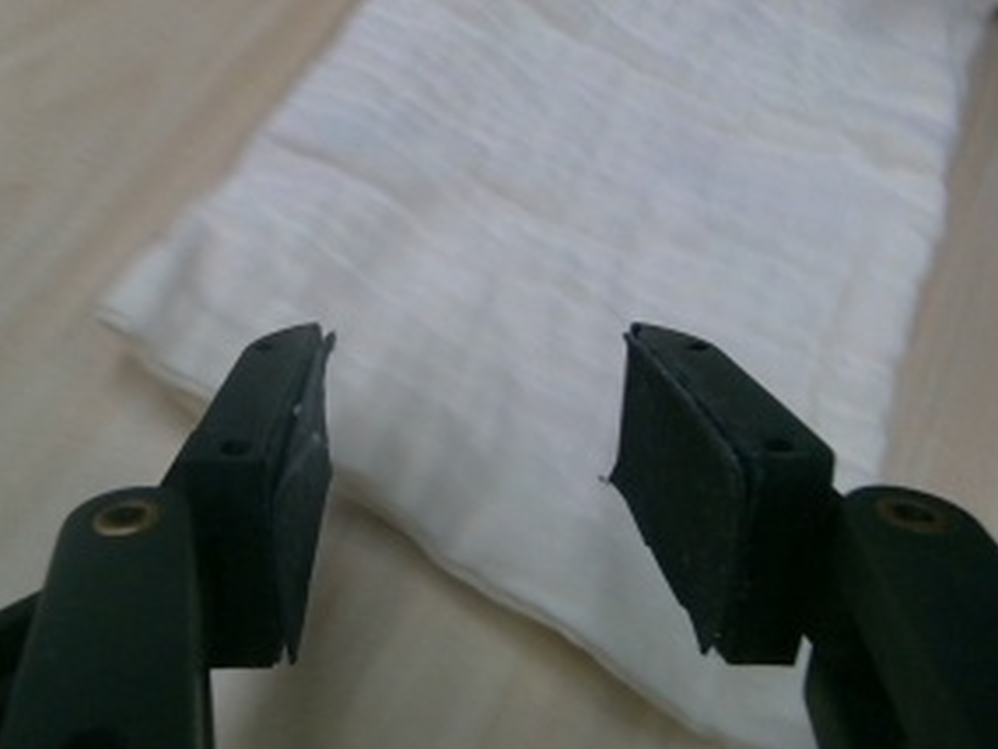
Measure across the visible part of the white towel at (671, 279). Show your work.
True span ~ 15.3 cm
Edge pixels: (240, 171), (906, 339)
Apparent span = sqrt((906 - 240)**2 + (339 - 171)**2) = 687 px
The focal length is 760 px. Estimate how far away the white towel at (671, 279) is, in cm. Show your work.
Depth = focal length * true span / apparent span = 760 * 15.3 / 687 = 16.9 cm
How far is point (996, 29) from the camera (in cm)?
23.0
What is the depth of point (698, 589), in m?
0.080
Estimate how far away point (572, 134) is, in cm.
18.1
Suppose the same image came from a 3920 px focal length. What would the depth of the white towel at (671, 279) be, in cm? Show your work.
Depth = focal length * true span / apparent span = 3920 * 15.3 / 687 = 87.3 cm
